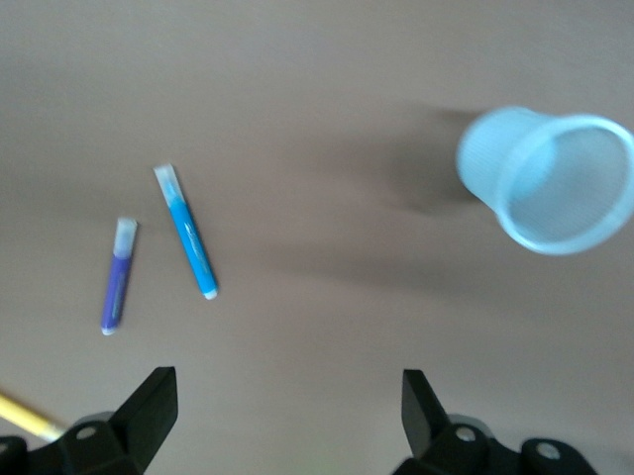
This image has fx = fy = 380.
relative position of the blue cup seen at <553, 175> wrt fingertips in gripper coords
Give it in centimetres.
Right: 21cm, then up: 9cm, then forward: 17cm

Give the distance from the end effector fingertips to the marker seen at <165, 175>. Give it in centimetres.
Approx. 24cm

